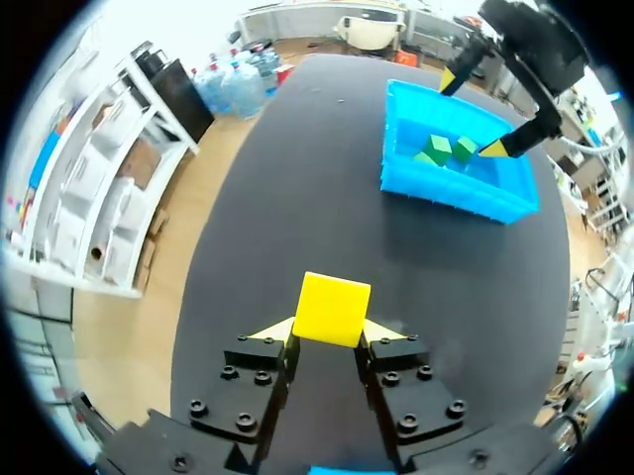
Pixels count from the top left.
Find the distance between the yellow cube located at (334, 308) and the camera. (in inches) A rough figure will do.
About 3 inches from the camera.
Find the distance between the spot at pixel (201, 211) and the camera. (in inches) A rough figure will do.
About 43 inches from the camera.
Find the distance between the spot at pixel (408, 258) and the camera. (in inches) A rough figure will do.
About 9 inches from the camera.
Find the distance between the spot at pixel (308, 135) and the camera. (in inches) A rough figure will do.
About 11 inches from the camera.
